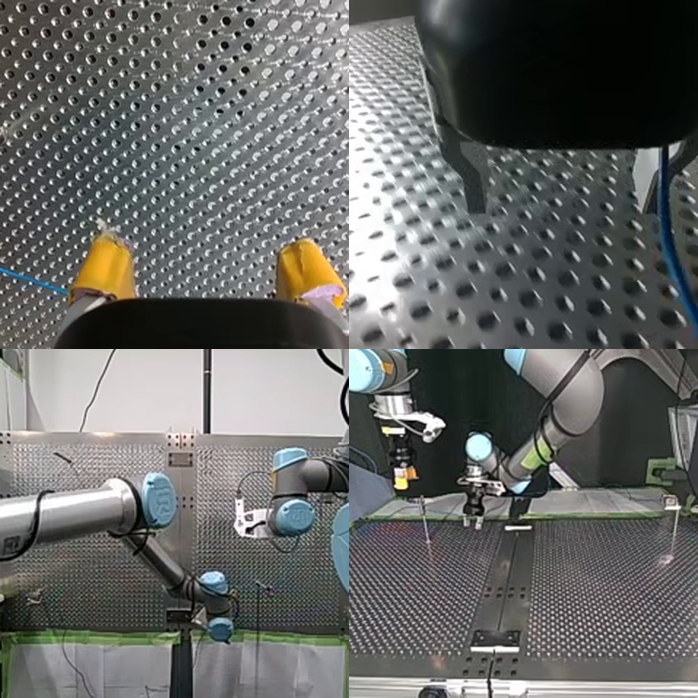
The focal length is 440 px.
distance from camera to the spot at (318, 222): 43.4 cm
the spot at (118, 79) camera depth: 40.6 cm
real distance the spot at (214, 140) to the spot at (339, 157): 11.8 cm
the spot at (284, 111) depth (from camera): 39.2 cm
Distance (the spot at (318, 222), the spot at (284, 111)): 12.4 cm
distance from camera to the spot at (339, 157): 40.0 cm
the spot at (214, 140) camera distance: 41.4 cm
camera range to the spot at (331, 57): 36.8 cm
